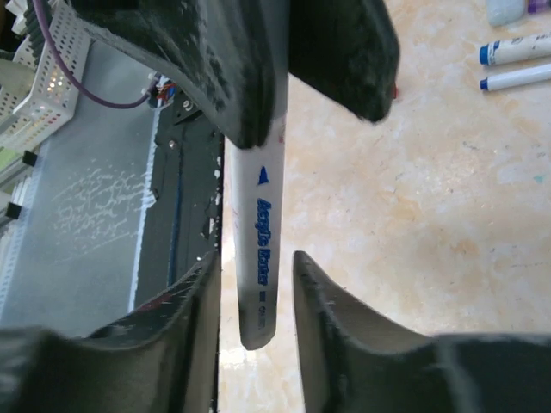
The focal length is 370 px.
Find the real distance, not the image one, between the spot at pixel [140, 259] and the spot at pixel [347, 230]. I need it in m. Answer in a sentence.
The straight-line distance between the spot at pixel [140, 259] and the spot at pixel [347, 230] is 0.252 m.
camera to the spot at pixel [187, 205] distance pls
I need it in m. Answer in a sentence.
The spot at pixel [187, 205] lies at roughly 0.415 m from the camera.
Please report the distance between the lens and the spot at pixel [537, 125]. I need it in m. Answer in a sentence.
Judging by eye, the spot at pixel [537, 125] is 0.240 m from the camera.
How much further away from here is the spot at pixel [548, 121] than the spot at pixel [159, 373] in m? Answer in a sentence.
The additional distance from the camera to the spot at pixel [548, 121], beyond the spot at pixel [159, 373], is 0.172 m.
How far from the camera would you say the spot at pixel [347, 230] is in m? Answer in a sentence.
In this image, the depth of the spot at pixel [347, 230] is roughly 0.292 m.
